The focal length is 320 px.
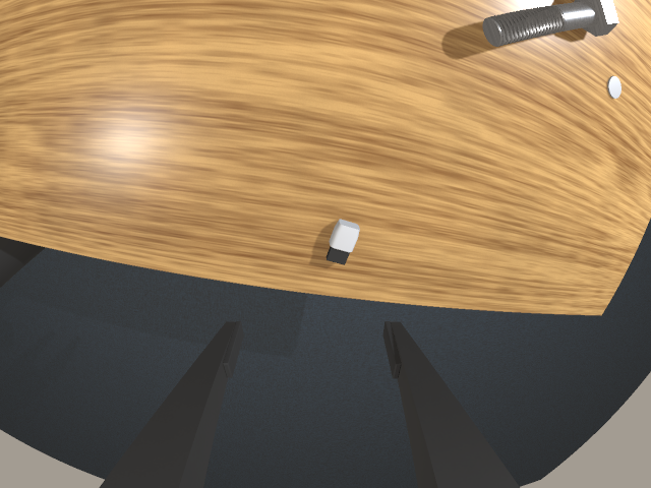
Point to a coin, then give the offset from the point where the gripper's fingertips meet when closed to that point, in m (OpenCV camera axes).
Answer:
[614, 86], offset (0.247, -0.169, 0.029)

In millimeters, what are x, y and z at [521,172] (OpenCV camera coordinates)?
(145, -53, 203)

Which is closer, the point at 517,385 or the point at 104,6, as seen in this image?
the point at 104,6

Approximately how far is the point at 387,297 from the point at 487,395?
2210 mm

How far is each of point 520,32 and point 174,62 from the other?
0.691 feet

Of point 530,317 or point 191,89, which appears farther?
point 530,317

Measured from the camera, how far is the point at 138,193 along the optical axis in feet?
0.643

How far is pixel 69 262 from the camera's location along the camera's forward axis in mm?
1237

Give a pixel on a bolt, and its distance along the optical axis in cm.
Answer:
[551, 21], 13.1 cm

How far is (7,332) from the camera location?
1461 mm

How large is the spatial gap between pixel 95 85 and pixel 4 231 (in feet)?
0.602

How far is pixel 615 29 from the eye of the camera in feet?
0.474

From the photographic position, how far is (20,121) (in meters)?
0.158

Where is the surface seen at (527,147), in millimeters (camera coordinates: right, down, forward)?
(147, -70, 194)

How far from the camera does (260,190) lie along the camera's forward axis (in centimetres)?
20.1

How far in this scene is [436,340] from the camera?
1555 millimetres

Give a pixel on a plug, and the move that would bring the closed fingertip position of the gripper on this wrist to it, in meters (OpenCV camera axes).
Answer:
(342, 241), offset (0.016, -0.039, 0.071)

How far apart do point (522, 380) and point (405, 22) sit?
2432 mm

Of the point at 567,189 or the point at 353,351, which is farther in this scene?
the point at 353,351

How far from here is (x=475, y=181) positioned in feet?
0.674
